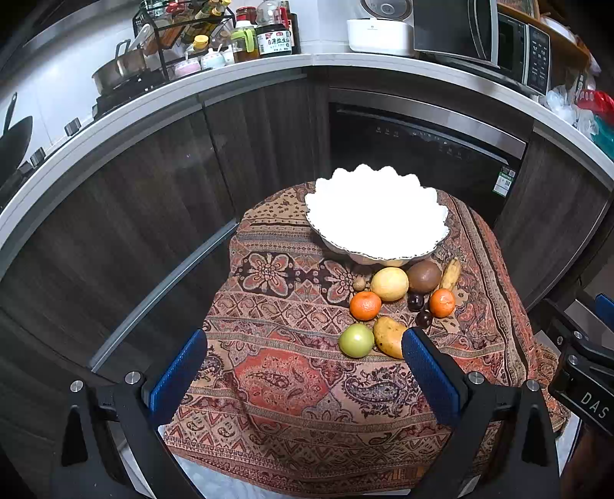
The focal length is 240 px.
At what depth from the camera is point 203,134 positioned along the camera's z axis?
16.51 inches

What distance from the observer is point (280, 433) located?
249 mm

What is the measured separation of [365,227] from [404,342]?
0.39 metres

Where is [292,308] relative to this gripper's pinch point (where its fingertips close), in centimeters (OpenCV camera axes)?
(-1.8, 4.3, 24.6)

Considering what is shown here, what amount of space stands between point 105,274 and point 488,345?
0.72m

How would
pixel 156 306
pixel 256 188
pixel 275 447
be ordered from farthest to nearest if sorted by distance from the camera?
1. pixel 256 188
2. pixel 156 306
3. pixel 275 447

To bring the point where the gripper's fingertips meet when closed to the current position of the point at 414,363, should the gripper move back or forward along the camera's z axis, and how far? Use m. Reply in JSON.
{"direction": "back", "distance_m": 0.036}

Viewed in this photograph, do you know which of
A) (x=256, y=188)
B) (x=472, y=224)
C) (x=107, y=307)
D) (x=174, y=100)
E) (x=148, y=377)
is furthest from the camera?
(x=256, y=188)

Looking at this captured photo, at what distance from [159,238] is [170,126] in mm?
243

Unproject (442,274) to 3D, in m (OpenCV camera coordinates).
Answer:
(0.257, 0.026, 0.383)

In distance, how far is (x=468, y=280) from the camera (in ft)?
1.21

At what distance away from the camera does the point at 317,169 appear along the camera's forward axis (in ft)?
2.71

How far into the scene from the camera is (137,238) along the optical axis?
402 mm

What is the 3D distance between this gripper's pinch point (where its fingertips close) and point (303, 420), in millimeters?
218

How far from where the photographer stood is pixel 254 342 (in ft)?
1.12

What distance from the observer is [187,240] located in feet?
1.70

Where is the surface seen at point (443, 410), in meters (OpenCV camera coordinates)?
(0.051, 0.055, 0.062)

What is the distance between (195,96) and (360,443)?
0.65 metres

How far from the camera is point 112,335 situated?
1.330ft

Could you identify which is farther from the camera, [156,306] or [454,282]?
[156,306]

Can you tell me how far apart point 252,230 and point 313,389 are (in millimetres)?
347

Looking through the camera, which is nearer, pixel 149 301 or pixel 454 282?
pixel 454 282

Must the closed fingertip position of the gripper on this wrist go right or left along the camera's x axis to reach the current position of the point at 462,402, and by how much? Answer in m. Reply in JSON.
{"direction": "right", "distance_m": 0.053}

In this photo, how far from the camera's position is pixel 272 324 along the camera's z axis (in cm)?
35.0

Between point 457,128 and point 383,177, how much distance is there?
10.10 inches

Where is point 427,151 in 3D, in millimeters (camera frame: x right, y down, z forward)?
(345, -304, 544)

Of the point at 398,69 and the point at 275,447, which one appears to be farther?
the point at 398,69
